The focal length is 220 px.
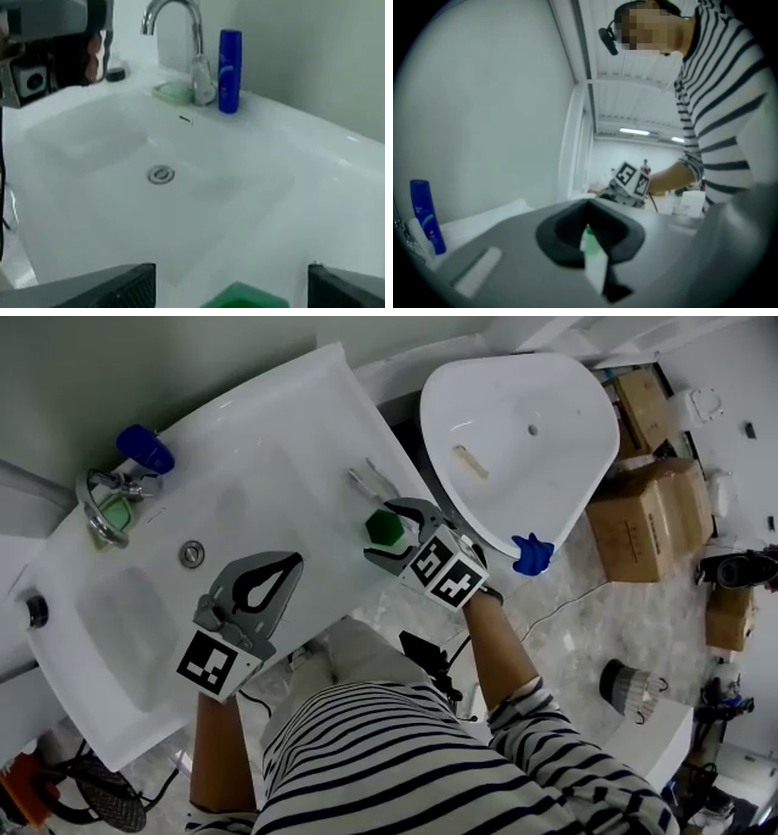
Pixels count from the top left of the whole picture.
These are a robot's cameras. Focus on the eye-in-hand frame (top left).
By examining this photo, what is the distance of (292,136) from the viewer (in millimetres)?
415

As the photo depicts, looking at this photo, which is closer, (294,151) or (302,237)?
(302,237)

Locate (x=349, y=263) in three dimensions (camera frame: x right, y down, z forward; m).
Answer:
(0.198, 0.141, 0.214)

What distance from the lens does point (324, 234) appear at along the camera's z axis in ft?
0.84

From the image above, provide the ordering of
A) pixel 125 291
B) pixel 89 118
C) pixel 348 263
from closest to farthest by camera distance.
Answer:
pixel 125 291 → pixel 348 263 → pixel 89 118

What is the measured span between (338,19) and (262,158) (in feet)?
1.18

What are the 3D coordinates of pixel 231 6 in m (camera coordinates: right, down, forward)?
(0.104, -0.442, 0.566)

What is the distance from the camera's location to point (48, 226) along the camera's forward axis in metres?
0.42

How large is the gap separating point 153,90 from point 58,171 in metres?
0.33

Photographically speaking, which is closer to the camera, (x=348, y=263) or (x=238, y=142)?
(x=348, y=263)

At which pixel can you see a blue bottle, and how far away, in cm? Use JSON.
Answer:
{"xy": [228, 70], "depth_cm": 42.8}

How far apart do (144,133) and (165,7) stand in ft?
1.33

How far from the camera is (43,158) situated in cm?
53.2

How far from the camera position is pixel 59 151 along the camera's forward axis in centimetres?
57.7

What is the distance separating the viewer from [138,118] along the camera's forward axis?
668 mm

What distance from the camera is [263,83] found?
59.9 cm

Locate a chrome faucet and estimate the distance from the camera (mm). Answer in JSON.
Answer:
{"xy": [198, 39], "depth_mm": 442}

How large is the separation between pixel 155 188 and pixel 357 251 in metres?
0.43

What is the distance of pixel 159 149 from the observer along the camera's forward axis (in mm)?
623
